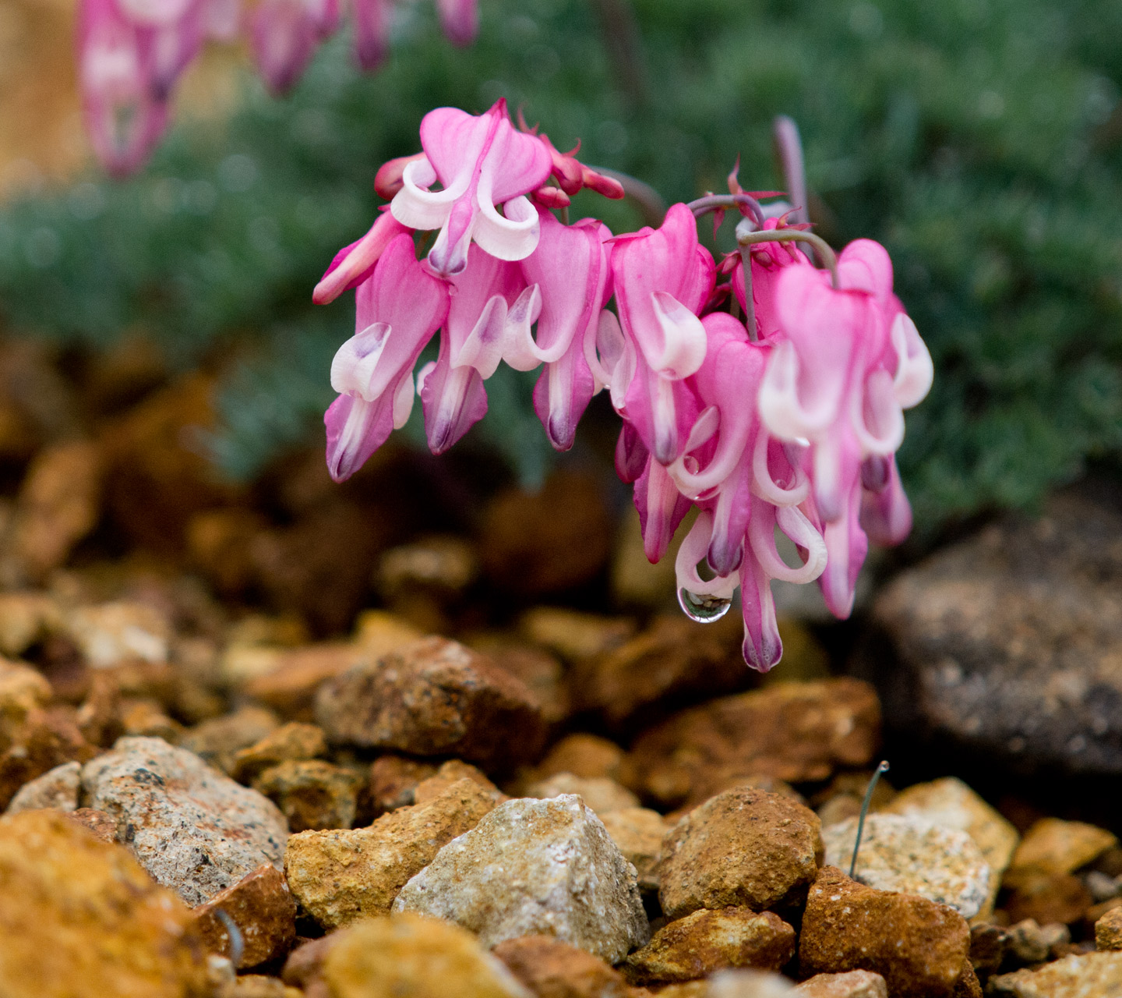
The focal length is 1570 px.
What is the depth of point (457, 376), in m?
0.138
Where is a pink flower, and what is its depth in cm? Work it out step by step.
Position in the image: (663, 326)
Edges: (661, 462), (675, 204)
Span in the image = sqrt((675 - 661)**2 + (462 - 204)**2) = 258 px
Actual span ~ 2.2 cm
Depth = focal length * actual span / span in the image = 1570 * 2.2 / 258 = 13.4 cm
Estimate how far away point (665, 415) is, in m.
0.132
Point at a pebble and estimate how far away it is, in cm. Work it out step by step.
Position in the image: (535, 880)
Edges: (423, 869), (639, 893)
Span in the image = sqrt((639 - 423)**2 + (893 - 869)**2) = 217 px
Actual span ~ 2.0 cm
Depth = focal length * actual span / span in the image = 1570 * 2.0 / 217 = 14.5 cm
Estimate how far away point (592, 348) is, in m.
0.138
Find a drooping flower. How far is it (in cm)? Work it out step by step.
Position in the image: (380, 355)
Edges: (340, 480), (412, 238)
Span in the image = sqrt((412 - 340)**2 + (480 - 238)**2) = 252 px
Actual span ~ 2.2 cm
Depth = focal length * actual span / span in the image = 1570 * 2.2 / 252 = 13.7 cm
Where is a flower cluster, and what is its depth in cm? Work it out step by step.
Position in the image: (650, 357)
Edges: (372, 227), (907, 500)
Span in the image = sqrt((907 - 372)**2 + (500 - 227)**2) = 601 px
Actual span ~ 5.2 cm
Depth = focal length * actual span / span in the image = 1570 * 5.2 / 601 = 13.6 cm
